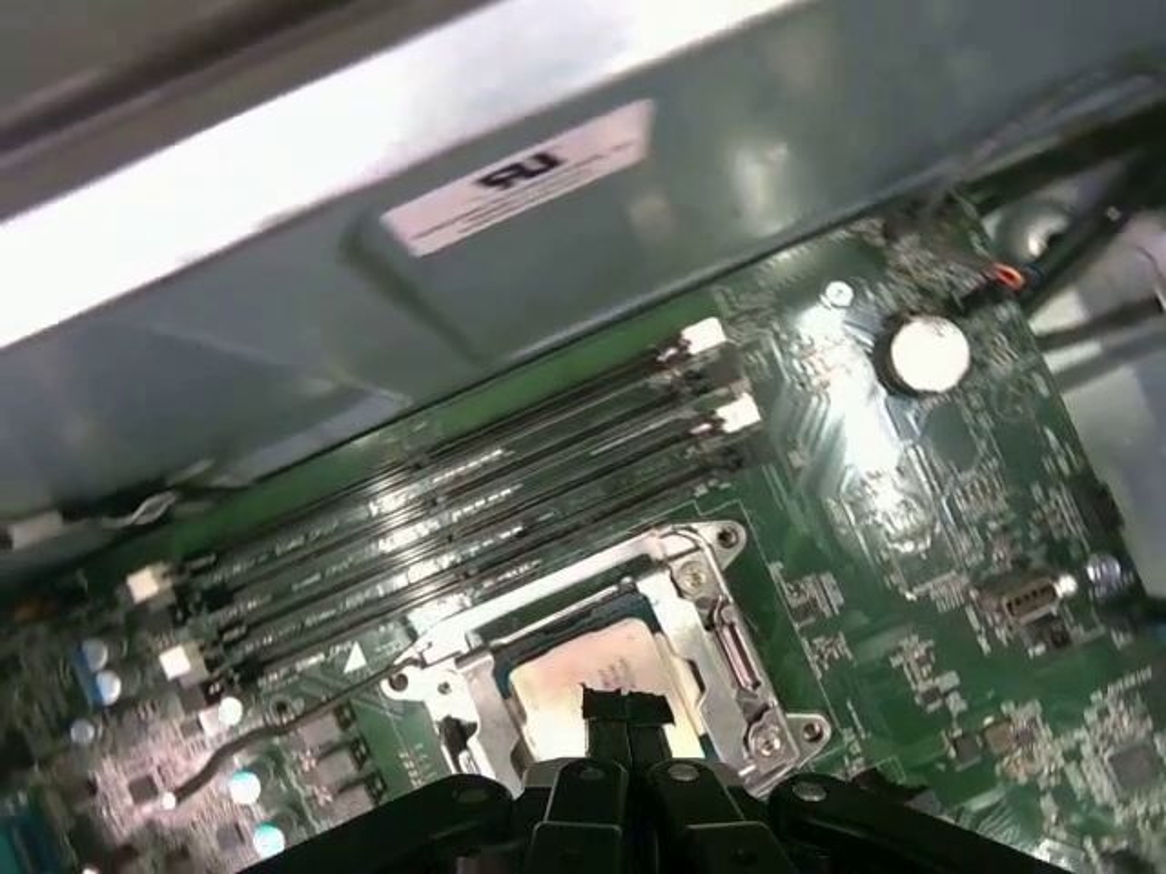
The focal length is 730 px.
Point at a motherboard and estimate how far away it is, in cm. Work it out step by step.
Pixel: (798, 505)
Edges: (120, 547), (1122, 545)
Size in pixels = sqrt((1122 - 120)^2 + (547 - 545)^2) = 1002 px
Actual size: about 26.8 cm
Distance = focal length * actual size / size in pixels = 730 * 26.8 / 1002 = 19.5 cm
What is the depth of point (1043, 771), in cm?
19.0
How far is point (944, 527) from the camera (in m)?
0.19
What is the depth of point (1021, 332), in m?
0.19
